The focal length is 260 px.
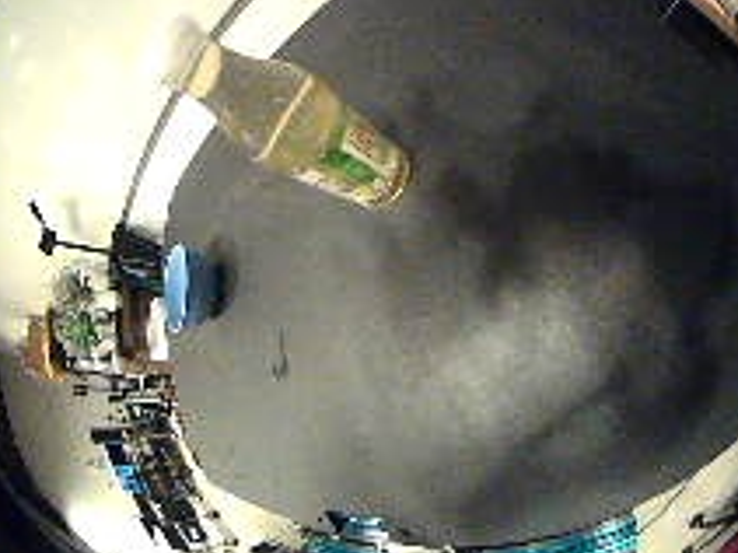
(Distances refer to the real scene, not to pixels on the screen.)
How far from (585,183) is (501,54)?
0.16m

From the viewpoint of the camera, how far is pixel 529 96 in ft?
0.57

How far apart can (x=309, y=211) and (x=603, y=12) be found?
417mm

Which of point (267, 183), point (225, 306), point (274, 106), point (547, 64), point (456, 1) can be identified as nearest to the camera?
point (274, 106)

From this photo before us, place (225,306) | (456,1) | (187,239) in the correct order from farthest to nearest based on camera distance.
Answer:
(187,239), (225,306), (456,1)

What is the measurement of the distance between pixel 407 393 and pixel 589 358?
149 mm

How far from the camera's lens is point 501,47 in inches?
7.25

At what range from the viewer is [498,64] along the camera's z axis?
188 mm

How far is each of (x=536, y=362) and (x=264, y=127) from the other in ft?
0.79

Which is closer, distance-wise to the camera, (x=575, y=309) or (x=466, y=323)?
(x=575, y=309)

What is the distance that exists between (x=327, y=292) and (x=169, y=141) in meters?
0.76

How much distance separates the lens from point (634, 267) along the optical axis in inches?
5.28

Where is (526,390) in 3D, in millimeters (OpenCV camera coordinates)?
(113, 91, 179)

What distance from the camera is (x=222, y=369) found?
1.451ft

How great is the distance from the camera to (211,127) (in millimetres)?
636

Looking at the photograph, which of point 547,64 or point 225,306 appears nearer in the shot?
point 547,64

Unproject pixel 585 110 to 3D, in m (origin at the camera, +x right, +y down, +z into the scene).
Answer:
(0.178, -0.125, 0.146)

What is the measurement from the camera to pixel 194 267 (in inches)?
15.81

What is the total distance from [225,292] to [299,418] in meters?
0.25

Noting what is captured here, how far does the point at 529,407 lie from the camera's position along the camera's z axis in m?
0.18

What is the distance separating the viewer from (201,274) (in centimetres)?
41.4

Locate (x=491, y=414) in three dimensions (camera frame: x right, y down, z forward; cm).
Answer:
(9.1, 11.4, 19.3)

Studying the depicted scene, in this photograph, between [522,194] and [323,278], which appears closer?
[522,194]
